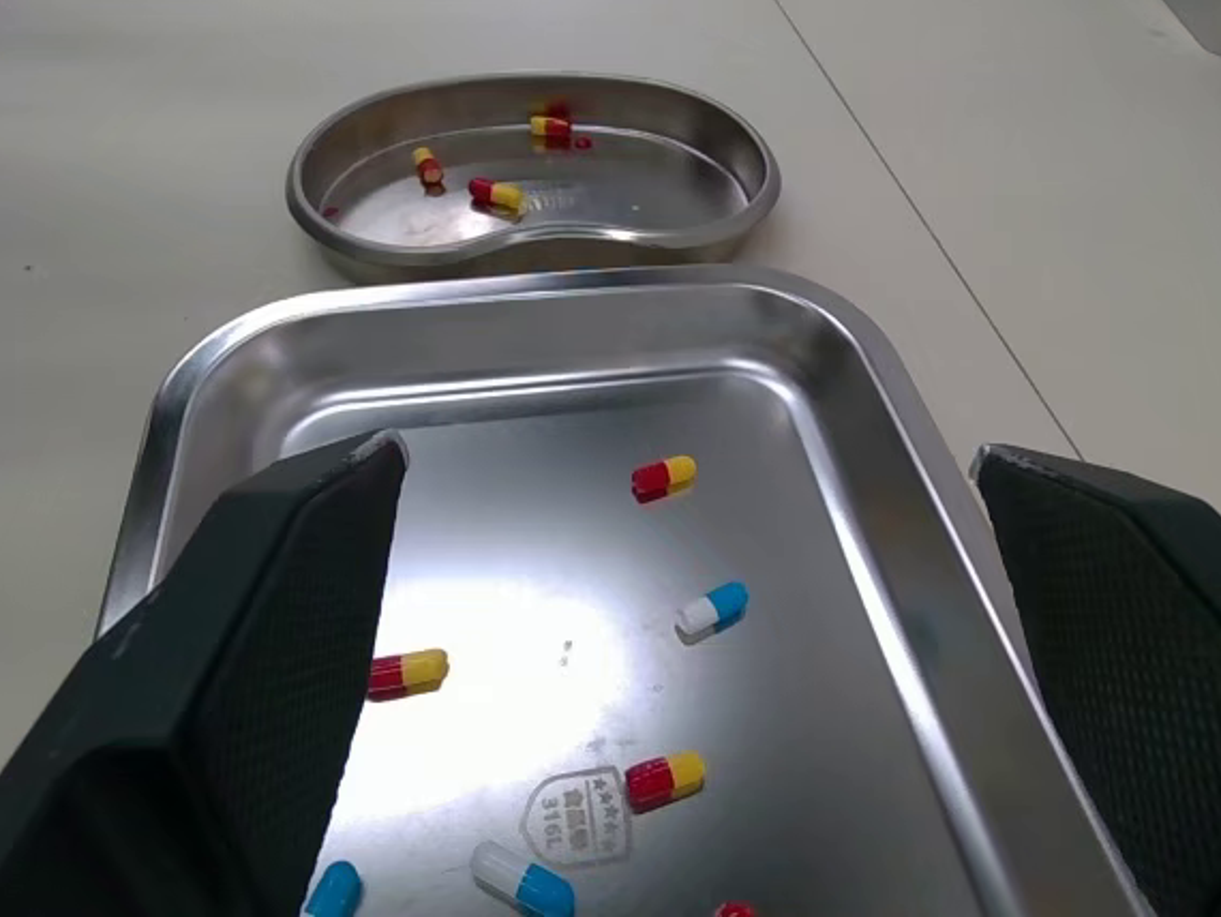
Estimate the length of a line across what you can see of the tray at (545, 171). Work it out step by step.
Actual size ≈ 17.3 cm
Edge pixels: (287, 188), (772, 157)
Apparent size = √((772 - 287)² + (188 - 157)²) = 486 px
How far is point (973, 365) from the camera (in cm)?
28.3
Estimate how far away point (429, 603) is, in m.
0.213
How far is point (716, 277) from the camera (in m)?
0.266
